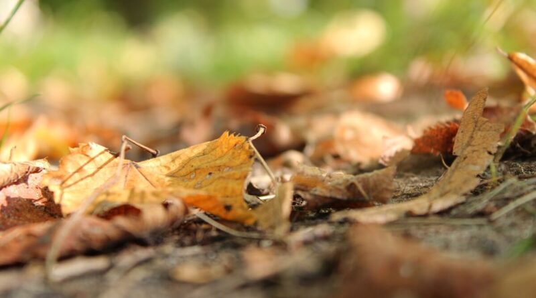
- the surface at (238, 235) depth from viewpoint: 0.244 m.
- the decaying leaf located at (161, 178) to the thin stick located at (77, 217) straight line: 0.050 m.
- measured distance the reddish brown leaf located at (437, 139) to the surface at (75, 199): 0.140 m.
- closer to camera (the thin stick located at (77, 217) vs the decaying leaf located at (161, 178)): The thin stick.
